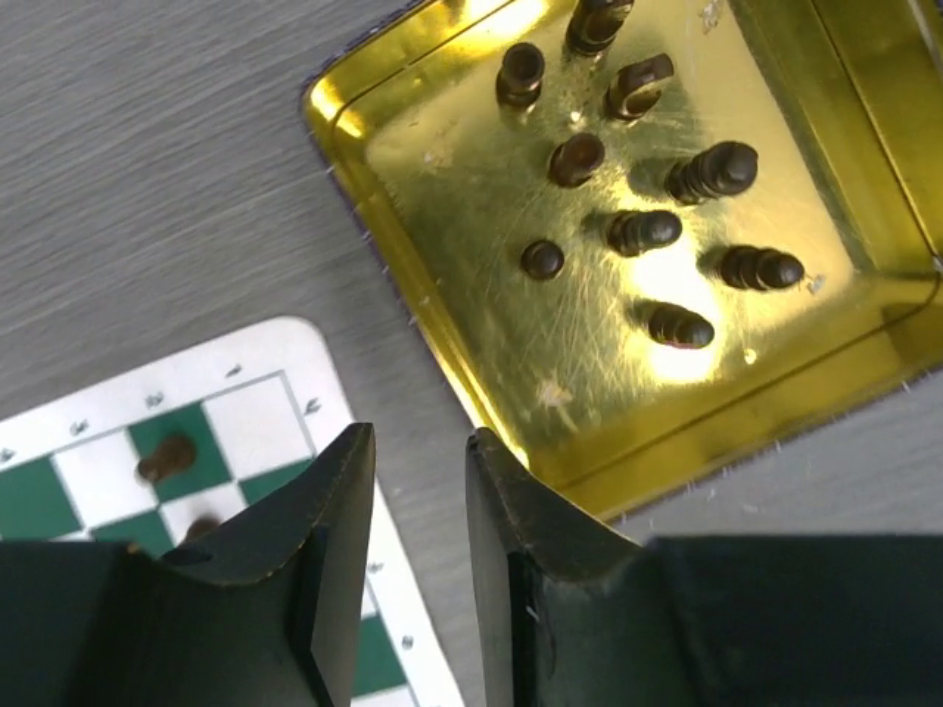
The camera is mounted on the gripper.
(1) With respect to the gripper, is the green-and-white checked board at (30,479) located on the left or on the right?
A: left B: right
Solution: A
(2) gripper has to go right for the gold tray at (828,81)?
A: Yes B: No
Solution: A
(3) What's the along-axis gap between the gripper tips and the pawn at (755,268)?
A: 153mm B: 72mm
Solution: B
(4) Is the gripper going to be short of the green-and-white checked board even after moving 140mm in the direction it points?
A: Yes B: No
Solution: B
(5) What's the range from the camera to the gold tray?
A: 317mm B: 222mm
Solution: B
